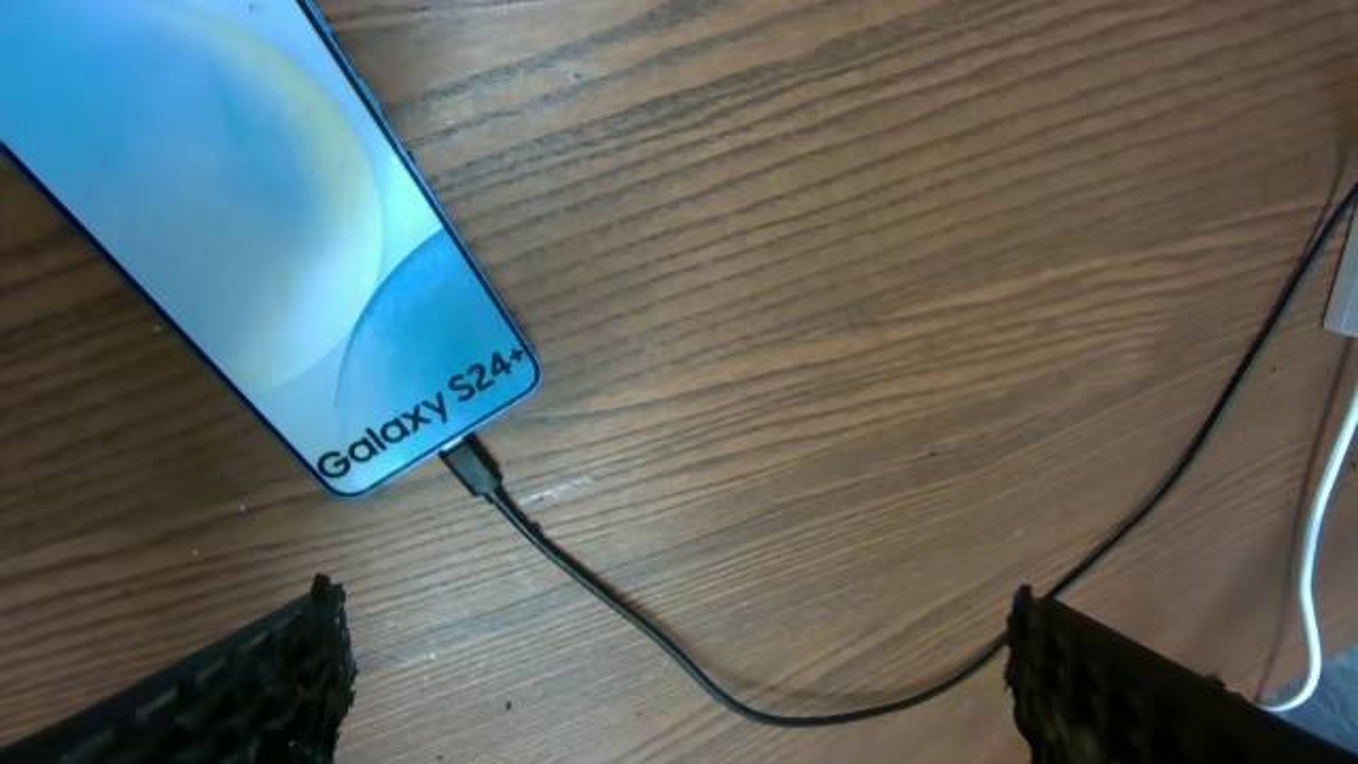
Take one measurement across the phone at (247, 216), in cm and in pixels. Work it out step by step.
Actual span ~ 7.6 cm
Endpoints: (155, 307), (369, 98)
Span in pixels = sqrt((369 - 155)**2 + (307 - 98)**2) = 299 px
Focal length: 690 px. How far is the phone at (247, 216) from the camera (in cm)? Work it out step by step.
Depth = focal length * actual span / span in pixels = 690 * 7.6 / 299 = 17.5 cm
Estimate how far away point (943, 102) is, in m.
0.25
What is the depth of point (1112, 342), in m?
0.33
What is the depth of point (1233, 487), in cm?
42.1
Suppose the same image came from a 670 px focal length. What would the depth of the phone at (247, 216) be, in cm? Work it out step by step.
Depth = focal length * actual span / span in pixels = 670 * 7.6 / 299 = 17.0 cm
